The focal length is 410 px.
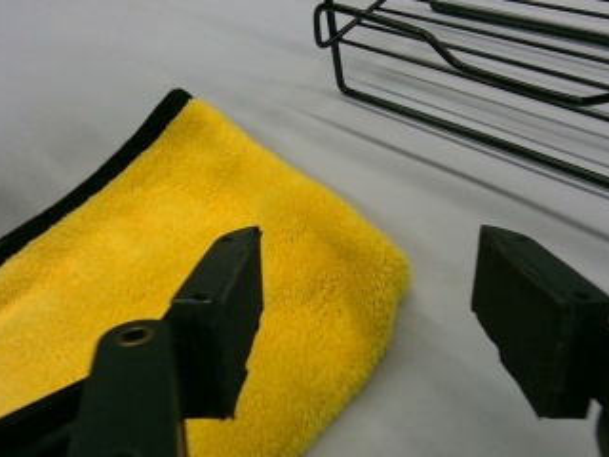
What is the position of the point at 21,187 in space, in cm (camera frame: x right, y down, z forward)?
(-15.2, -2.2, 23.2)

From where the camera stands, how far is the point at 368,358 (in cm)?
13.8

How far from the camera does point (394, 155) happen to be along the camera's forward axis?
19.9cm

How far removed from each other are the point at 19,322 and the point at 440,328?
160mm

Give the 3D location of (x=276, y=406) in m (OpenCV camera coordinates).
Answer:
(-0.009, 0.057, 0.133)

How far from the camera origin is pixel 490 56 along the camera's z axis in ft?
0.767

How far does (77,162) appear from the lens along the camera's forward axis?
0.237 m

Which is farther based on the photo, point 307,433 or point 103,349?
point 307,433

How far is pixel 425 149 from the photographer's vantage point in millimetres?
198

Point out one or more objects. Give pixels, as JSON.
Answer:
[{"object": "wire rack", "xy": [539, 105]}]

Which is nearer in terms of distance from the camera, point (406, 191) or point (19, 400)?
point (19, 400)

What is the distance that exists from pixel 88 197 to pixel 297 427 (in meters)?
0.147

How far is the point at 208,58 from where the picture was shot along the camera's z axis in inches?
11.13

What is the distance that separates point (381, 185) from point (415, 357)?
0.265 ft

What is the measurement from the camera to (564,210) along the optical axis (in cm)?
16.3

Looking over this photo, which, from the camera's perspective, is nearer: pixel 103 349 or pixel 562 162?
pixel 103 349

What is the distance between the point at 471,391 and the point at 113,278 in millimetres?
141

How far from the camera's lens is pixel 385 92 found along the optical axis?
0.750ft
